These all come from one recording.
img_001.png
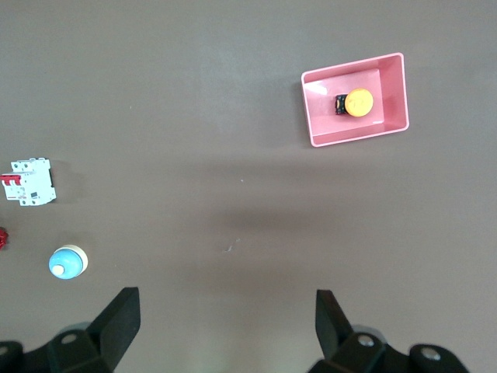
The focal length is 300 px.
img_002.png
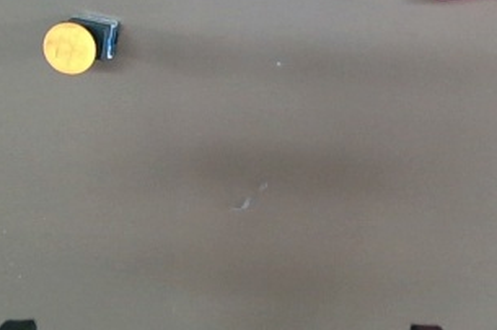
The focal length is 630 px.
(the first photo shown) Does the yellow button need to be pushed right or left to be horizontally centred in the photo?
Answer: left
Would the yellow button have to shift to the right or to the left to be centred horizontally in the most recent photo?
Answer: right
